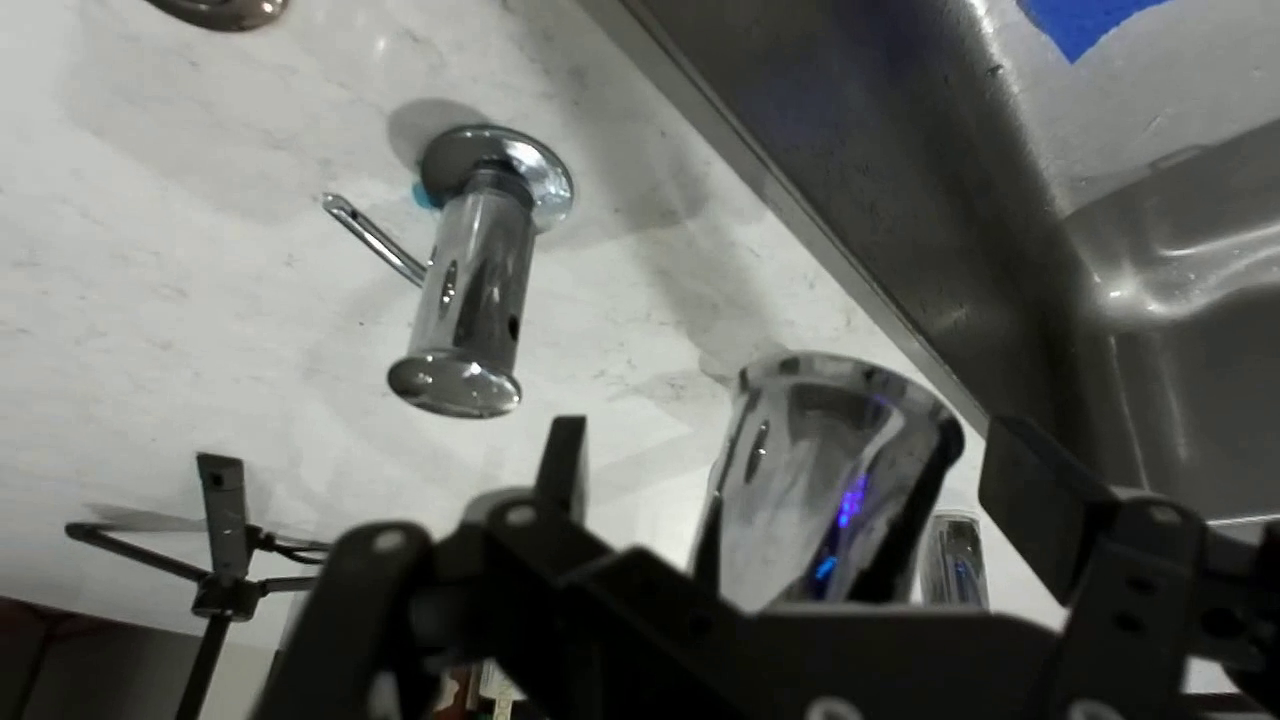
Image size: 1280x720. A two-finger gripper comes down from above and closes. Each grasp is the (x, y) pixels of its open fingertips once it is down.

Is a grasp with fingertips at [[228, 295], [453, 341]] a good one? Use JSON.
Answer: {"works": false, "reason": "finger_hits_object"}

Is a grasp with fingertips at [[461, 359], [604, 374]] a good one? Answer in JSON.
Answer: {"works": false, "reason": "slips"}

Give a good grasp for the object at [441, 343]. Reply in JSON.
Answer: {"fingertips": [[425, 250], [520, 353]]}

